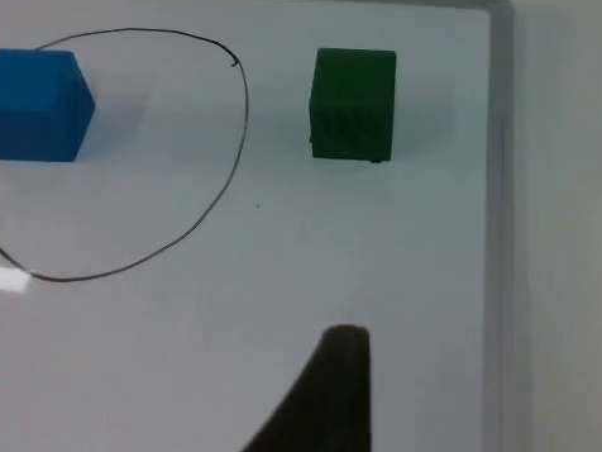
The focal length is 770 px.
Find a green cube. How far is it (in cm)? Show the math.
Pixel: (353, 80)
Endpoints: (349, 159), (354, 50)
Apparent size = √((354 - 349)² + (159 - 50)²) = 109 px
Physical size ≈ 6.6 cm
Distance = focal length · physical size / apparent size = 770 · 6.6 / 109 = 46.6 cm
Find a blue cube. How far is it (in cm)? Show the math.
Pixel: (42, 101)
Endpoints: (42, 52), (42, 160)
Apparent size = 160 - 52 = 108 px
Physical size ≈ 6.4 cm
Distance = focal length · physical size / apparent size = 770 · 6.4 / 108 = 45.6 cm
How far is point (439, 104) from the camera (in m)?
0.510
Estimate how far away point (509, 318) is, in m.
0.409
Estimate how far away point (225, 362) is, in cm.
39.2
